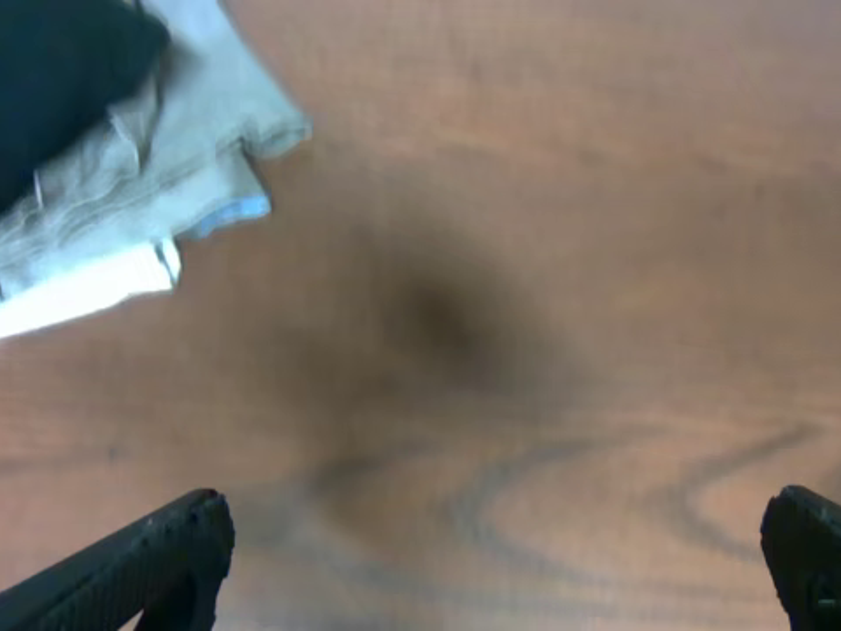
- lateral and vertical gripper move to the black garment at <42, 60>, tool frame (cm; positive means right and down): [-21.4, -6.4]
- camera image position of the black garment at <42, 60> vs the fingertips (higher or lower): higher
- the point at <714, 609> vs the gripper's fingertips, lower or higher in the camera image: lower
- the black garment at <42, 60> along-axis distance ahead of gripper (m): 0.217
